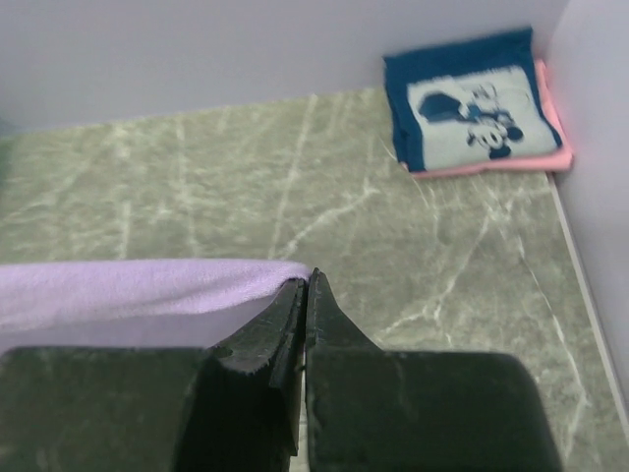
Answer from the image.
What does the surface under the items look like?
It is a grey-green surface with pale, marble-like veins.
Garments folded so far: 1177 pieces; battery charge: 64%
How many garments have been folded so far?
So far, 1177 pieces have been folded.
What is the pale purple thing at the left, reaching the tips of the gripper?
A piece of fabric
Would the table seen at (197, 177) be farther from the viewpoint than the spot seen at (511, 160)? Write 1 for yes and 0 for no.
1
Tell me how far into the scene the point at (316, 71) sits, measured from the camera. [cm]
61.5 cm
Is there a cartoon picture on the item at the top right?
Yes, there is a cartoon picture on it.
How far away from the viewer does the navy t-shirt seen at (472, 98) sit? [cm]
54.5 cm
